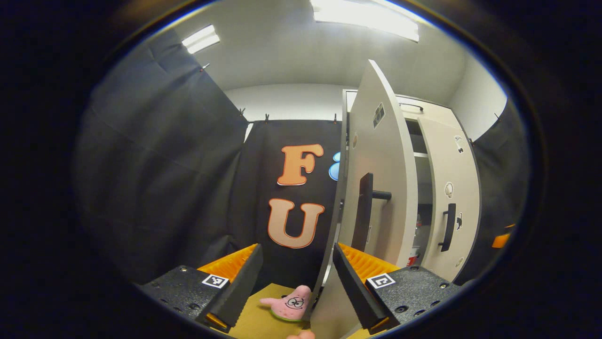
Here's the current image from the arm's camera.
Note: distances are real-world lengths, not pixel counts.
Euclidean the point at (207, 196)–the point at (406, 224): 0.777 meters.
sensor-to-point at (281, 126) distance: 1.075 meters.
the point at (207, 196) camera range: 0.641 meters.
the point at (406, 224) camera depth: 0.108 meters.
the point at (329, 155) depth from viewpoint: 0.916 meters.
